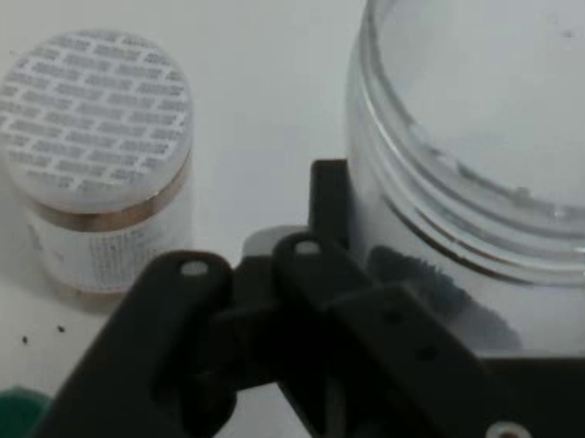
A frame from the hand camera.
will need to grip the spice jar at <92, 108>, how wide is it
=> ~2.3 in
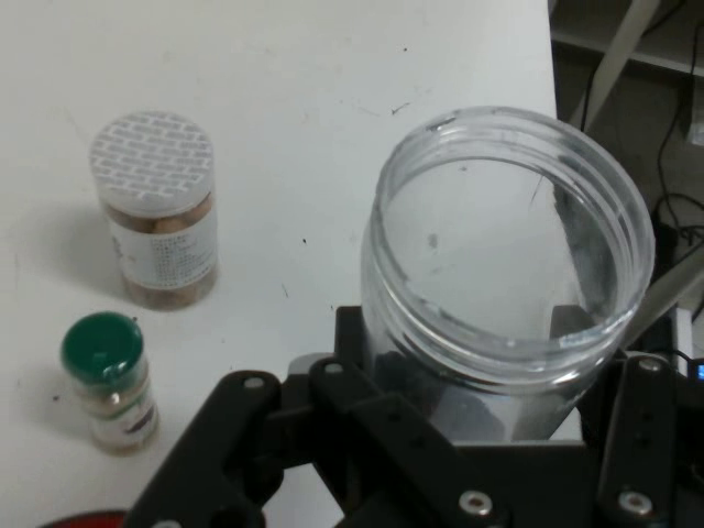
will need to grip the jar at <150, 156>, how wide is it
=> ~2.3 in
